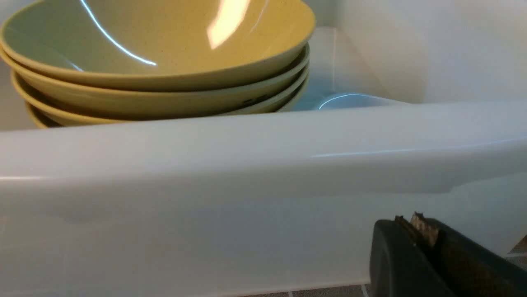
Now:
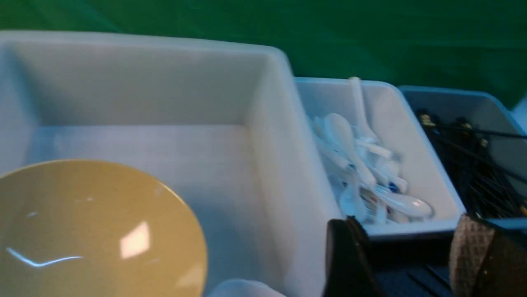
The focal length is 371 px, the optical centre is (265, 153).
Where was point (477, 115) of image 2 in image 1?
out of view
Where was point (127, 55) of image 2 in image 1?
out of view
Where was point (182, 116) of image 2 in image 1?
hidden
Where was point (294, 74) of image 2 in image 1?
out of view
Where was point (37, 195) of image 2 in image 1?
out of view
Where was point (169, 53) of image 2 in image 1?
out of view
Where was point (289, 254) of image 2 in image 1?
[412, 90]
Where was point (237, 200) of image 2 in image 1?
[337, 74]
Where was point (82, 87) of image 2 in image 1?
out of view
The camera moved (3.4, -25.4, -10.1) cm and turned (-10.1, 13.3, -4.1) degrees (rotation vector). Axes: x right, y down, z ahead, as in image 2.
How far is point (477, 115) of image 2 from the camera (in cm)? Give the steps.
Match in image 1: out of view, so can't triangulate
Depth by eye ~ 73.5 cm
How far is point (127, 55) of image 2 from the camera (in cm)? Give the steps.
Match in image 1: out of view, so can't triangulate
Depth by eye ~ 53.3 cm
